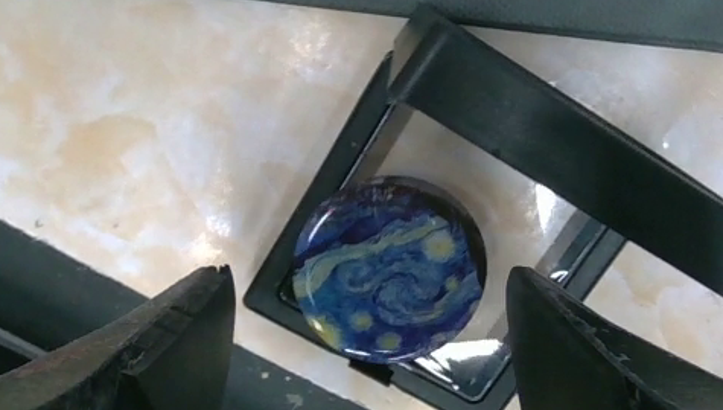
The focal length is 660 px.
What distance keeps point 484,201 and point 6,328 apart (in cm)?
13.3

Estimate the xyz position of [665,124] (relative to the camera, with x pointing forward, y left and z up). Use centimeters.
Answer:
(15.1, -7.1, 1.9)

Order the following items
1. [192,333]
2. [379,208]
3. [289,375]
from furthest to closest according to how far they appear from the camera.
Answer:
[289,375]
[379,208]
[192,333]

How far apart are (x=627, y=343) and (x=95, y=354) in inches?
3.06

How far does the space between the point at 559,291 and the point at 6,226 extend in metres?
0.139

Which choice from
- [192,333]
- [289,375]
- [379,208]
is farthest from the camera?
[289,375]

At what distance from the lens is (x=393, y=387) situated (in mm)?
172

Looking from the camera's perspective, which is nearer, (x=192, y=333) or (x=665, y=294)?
(x=192, y=333)

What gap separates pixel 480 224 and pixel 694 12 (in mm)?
67

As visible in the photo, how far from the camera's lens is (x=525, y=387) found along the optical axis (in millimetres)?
131

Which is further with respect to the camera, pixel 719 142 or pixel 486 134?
pixel 719 142

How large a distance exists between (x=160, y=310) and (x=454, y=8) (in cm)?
8.6

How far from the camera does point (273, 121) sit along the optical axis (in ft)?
0.508

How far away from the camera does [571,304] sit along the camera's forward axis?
0.386 ft

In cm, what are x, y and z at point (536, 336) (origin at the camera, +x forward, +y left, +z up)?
(12.3, -3.3, -2.4)

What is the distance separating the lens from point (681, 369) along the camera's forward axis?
0.089 metres

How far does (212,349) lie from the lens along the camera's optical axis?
131mm

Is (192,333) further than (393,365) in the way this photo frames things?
No

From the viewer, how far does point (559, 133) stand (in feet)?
0.382

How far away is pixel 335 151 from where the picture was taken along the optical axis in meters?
0.151

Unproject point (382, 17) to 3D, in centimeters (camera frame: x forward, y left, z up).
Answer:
(14.7, -0.5, 4.2)

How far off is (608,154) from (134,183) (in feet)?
0.355

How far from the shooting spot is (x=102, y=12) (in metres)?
0.149
